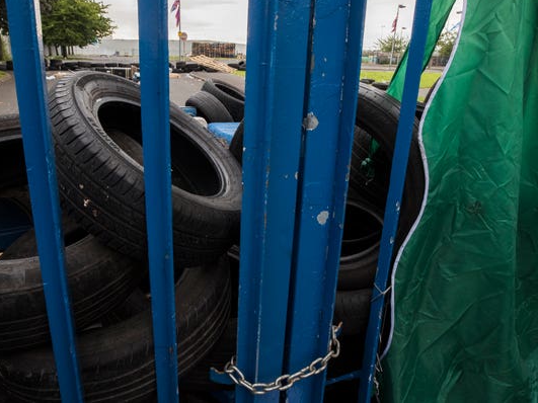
Looking through the camera, the black rubber tyre @ 121,173 is about 137 centimeters away.
The vector from the black rubber tyre @ 121,173 to the surface at 67,162 has a length of 14 centimeters.
In this image, the depth of the surface at 483,2 is roughly 139 centimeters.
